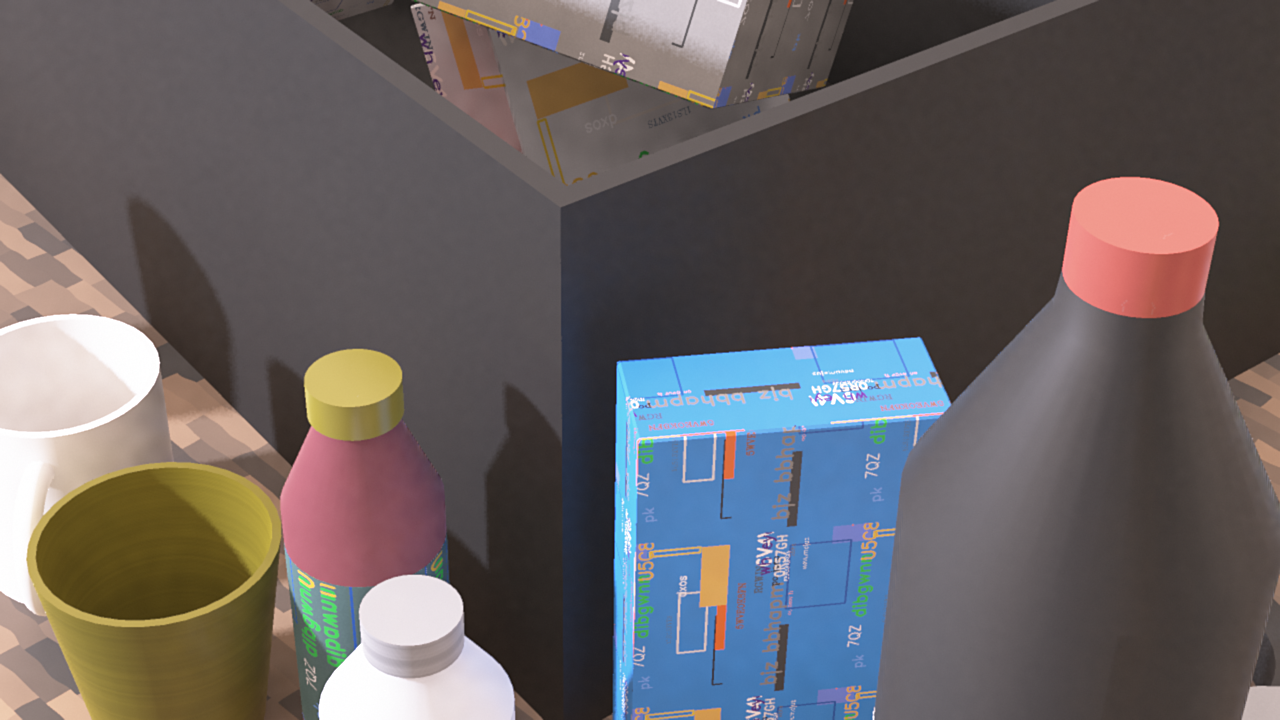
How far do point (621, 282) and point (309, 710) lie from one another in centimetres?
19.1

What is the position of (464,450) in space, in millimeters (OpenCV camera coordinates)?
(-60, 31, 720)

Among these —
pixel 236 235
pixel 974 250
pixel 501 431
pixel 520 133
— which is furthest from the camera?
pixel 520 133

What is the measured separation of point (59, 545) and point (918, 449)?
343 millimetres

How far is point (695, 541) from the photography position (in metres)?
0.628

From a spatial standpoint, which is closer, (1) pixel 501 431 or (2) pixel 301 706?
(1) pixel 501 431

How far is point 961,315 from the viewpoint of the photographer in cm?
76.5

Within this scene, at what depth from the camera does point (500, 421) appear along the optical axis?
0.690 metres

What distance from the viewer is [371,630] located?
0.603 m

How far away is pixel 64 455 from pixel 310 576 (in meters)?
0.132

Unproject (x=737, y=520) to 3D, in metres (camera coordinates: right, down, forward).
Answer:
(0.029, 0.048, 0.626)

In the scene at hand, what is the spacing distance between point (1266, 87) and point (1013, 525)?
42.4 centimetres

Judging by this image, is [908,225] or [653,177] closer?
[653,177]

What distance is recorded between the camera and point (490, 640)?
2.492 feet

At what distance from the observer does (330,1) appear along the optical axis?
1.136 meters

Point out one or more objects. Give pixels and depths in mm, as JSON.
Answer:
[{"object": "bottle", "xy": [354, 509], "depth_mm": 652}]

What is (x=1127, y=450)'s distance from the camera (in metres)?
0.445

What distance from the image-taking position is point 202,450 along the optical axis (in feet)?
2.844
